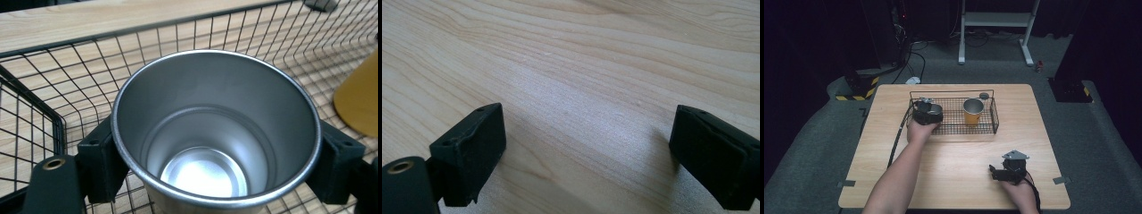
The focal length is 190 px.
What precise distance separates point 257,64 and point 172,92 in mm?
41

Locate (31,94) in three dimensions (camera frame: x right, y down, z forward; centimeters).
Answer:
(-10.8, -0.9, 13.2)

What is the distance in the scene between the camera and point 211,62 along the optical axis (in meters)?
0.09

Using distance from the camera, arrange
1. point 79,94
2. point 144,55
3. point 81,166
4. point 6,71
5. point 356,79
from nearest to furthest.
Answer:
1. point 81,166
2. point 6,71
3. point 356,79
4. point 79,94
5. point 144,55

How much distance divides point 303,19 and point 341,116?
14.1cm

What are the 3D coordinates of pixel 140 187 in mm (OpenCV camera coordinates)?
(-36, 60, 143)

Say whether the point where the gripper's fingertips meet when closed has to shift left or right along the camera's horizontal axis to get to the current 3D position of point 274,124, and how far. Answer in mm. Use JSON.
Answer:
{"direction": "right", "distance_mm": 30}

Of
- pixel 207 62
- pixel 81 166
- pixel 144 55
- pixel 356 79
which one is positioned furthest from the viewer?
pixel 144 55

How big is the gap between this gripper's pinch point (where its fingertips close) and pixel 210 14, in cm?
7.2

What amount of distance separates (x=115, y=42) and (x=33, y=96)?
0.361 ft

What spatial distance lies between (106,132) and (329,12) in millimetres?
317

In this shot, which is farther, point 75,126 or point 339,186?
point 75,126

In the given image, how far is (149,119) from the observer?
3.65 inches

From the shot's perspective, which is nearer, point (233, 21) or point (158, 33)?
point (158, 33)

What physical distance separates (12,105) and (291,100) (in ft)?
0.73

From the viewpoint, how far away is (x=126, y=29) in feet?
0.39

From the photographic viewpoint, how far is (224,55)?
87 mm

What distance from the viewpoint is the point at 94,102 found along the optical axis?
0.18m

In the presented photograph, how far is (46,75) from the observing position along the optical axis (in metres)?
0.19

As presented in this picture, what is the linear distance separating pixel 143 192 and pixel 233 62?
112 millimetres

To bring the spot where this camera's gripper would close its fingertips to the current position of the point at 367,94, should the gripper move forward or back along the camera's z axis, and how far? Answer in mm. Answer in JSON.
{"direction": "forward", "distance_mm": 32}

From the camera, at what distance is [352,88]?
158 millimetres

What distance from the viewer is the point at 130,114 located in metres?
0.08

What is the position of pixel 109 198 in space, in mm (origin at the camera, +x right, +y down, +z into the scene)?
(-28, 32, 68)

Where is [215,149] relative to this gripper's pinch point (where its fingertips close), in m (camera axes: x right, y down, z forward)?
(0.008, 0.020, 0.014)

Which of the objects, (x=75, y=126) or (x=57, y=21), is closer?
(x=75, y=126)

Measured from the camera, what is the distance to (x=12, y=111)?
0.17 meters
